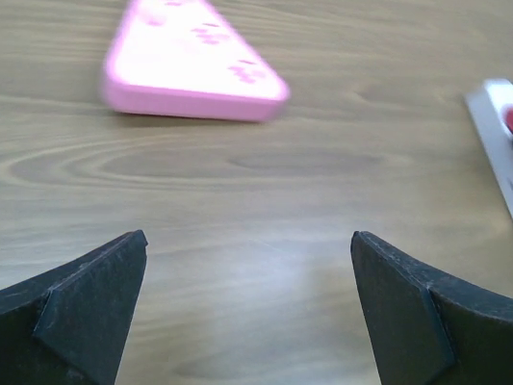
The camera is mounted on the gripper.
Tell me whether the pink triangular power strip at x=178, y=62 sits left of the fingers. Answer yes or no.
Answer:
Yes.
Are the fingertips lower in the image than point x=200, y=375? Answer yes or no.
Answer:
No.
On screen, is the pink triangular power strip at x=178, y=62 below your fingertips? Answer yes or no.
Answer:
No.
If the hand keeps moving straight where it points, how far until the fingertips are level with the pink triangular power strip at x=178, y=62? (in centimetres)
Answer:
Roughly 16.3cm.
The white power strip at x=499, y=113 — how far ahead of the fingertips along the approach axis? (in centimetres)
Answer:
Roughly 22.7cm.
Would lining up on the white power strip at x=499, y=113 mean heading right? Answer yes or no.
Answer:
Yes.
